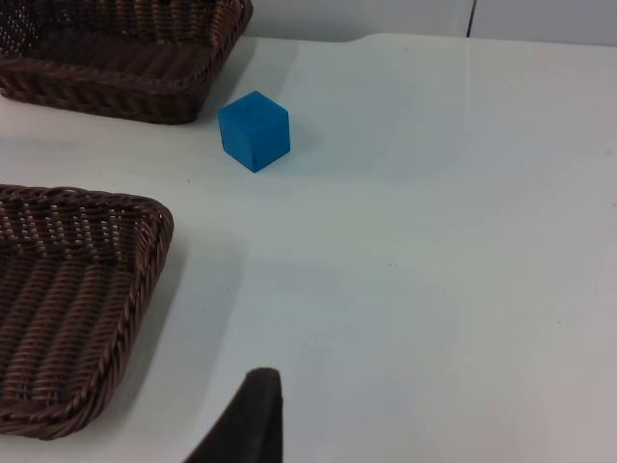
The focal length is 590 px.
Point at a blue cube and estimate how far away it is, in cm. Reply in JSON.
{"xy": [255, 130], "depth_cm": 54.0}
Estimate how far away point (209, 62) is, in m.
0.585
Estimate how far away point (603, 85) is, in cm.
65.8
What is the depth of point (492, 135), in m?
0.605
